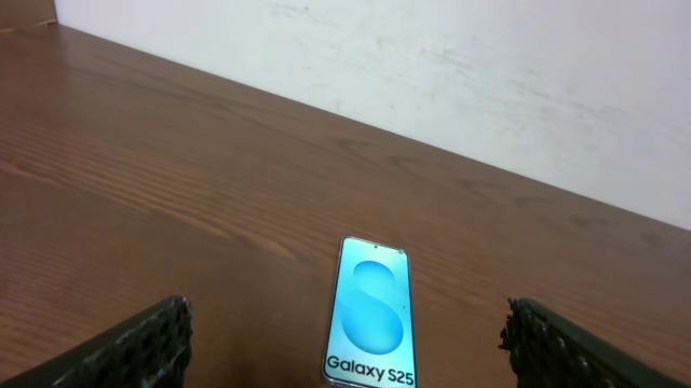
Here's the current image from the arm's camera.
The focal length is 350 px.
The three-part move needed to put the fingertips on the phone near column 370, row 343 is 0.018 m to the right, 0.144 m down and 0.117 m forward.
